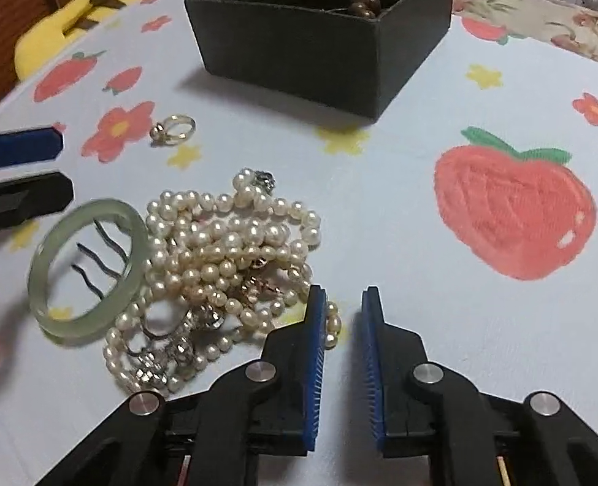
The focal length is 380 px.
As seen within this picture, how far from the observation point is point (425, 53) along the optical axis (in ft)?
0.667

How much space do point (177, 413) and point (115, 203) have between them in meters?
0.136

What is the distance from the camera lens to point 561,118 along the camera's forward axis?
0.167 m

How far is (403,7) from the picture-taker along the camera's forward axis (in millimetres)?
147

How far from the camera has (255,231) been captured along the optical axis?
13.9 cm

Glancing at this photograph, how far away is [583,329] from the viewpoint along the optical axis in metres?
0.110

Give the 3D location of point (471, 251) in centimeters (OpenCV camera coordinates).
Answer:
(6.7, 0.4, 13.7)

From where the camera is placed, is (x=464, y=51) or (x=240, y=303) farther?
(x=464, y=51)

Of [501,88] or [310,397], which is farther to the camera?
[501,88]

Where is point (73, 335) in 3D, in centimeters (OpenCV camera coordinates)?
(-9.8, 4.2, 13.9)

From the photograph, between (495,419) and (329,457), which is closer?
(495,419)

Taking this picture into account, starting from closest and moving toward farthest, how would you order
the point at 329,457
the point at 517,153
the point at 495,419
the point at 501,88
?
the point at 495,419 < the point at 329,457 < the point at 517,153 < the point at 501,88

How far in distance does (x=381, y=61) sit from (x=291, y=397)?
0.476ft

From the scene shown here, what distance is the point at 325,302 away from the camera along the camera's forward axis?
118 millimetres

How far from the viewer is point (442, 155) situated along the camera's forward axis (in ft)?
0.539

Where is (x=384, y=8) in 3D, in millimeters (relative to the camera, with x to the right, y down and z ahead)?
(60, -175, 238)

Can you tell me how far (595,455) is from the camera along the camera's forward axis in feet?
0.155

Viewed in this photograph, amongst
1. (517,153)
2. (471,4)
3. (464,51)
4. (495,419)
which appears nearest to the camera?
(495,419)

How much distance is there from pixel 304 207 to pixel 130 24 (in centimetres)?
33.1

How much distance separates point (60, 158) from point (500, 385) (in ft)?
0.890

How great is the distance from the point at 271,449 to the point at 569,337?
111 mm

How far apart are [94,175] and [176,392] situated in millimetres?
138

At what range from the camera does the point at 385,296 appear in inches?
5.26
